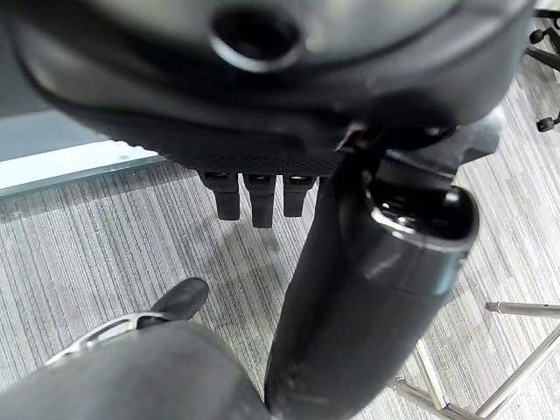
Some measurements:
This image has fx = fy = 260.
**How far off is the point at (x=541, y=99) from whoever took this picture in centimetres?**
About 117.3 cm.

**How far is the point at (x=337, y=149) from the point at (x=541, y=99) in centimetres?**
About 164.1 cm.

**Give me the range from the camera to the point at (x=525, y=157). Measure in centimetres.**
About 104.8 cm.

